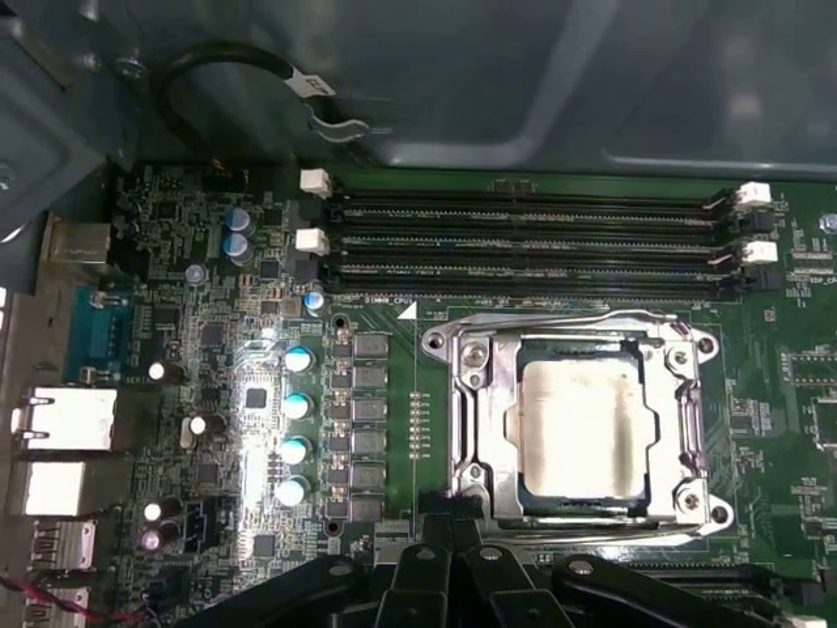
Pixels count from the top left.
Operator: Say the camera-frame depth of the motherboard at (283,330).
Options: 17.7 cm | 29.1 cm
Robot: 17.7 cm
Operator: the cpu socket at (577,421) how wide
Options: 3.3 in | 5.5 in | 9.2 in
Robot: 3.3 in
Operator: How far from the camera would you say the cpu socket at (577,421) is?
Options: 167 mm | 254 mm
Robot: 167 mm
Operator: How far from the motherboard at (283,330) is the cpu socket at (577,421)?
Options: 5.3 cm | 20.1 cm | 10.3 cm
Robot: 10.3 cm
